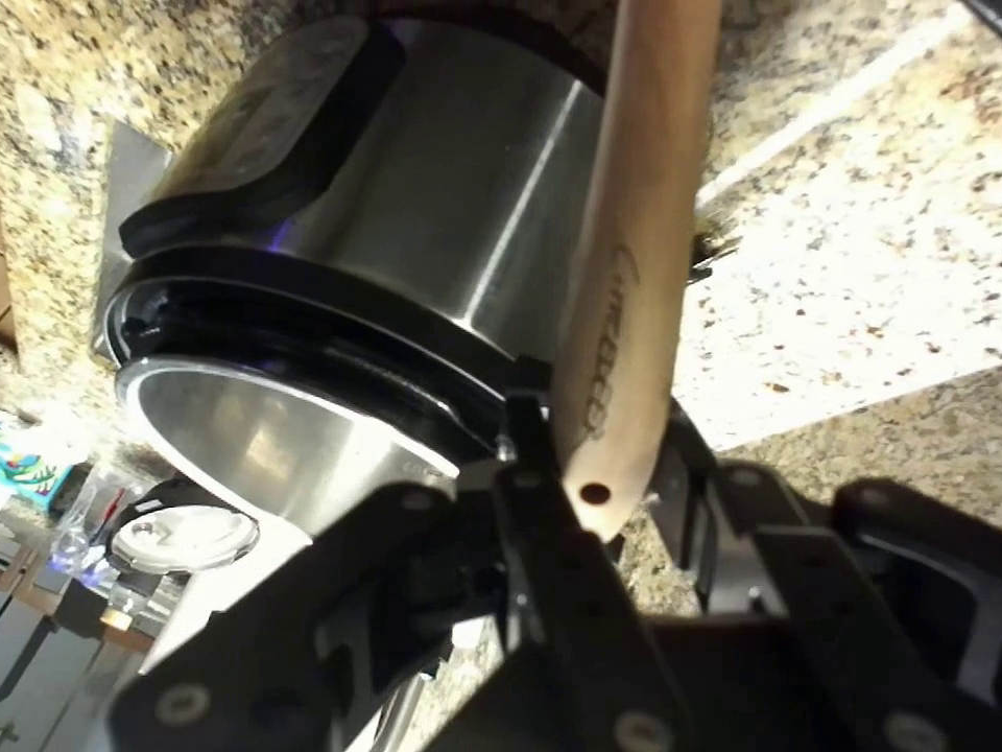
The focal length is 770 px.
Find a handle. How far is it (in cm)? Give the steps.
Location: (619, 346)
Endpoints: (586, 258), (688, 273)
Apparent span = √((688 - 586)² + (273 - 258)²) = 103 px
Actual span ≈ 2.0 cm
Depth = focal length × actual span / apparent span = 770 × 2.0 / 103 = 15.0 cm
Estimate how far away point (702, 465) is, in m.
0.139
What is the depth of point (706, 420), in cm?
57.5
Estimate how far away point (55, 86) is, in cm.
52.1
